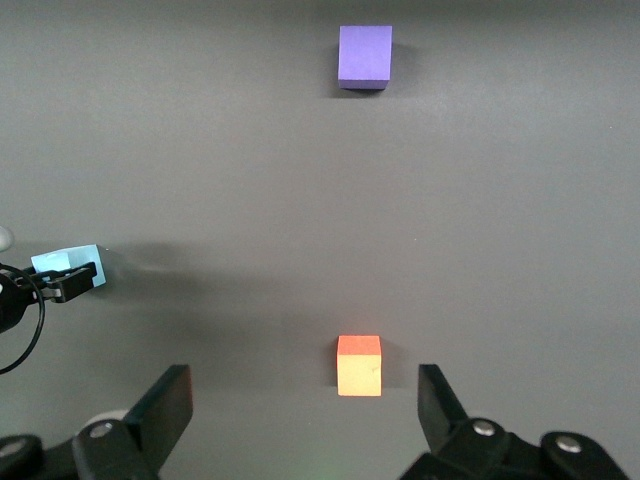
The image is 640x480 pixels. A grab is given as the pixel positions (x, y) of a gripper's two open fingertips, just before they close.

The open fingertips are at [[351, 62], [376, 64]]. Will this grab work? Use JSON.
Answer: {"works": false, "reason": "too_narrow"}

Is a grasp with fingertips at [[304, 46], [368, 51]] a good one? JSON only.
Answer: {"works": false, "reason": "finger_hits_object"}

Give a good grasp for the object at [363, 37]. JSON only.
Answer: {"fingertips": [[332, 60], [396, 60]]}

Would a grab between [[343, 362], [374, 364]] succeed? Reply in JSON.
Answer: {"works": false, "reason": "too_narrow"}

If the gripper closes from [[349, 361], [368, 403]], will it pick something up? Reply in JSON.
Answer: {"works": false, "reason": "finger_hits_object"}

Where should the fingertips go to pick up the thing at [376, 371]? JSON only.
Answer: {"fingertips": [[332, 363], [385, 364]]}

